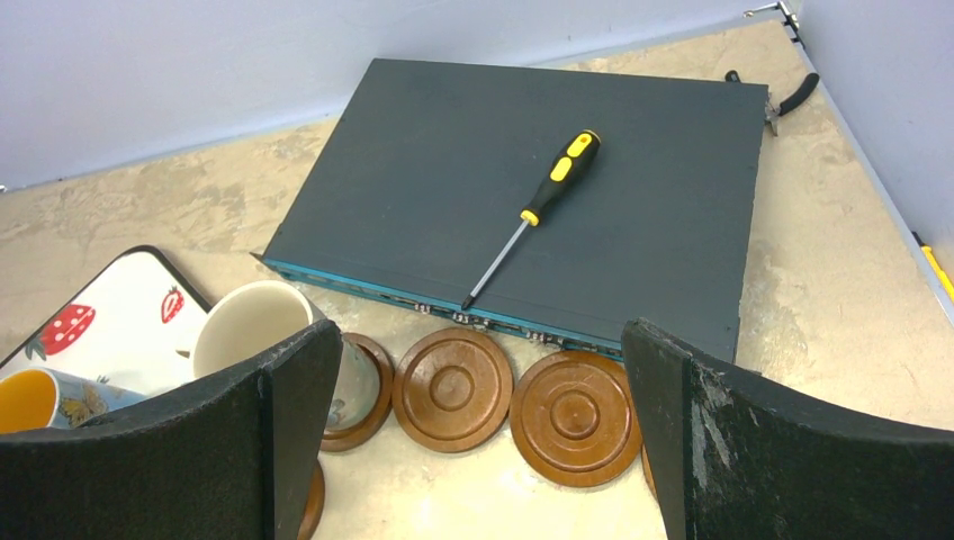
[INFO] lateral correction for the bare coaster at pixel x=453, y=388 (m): left by 0.03
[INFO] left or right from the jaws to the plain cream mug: left
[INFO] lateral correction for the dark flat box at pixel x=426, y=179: left
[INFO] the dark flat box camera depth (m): 0.49
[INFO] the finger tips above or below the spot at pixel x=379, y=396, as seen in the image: above
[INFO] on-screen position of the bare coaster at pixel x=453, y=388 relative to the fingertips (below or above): below
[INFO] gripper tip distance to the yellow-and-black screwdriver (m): 0.30
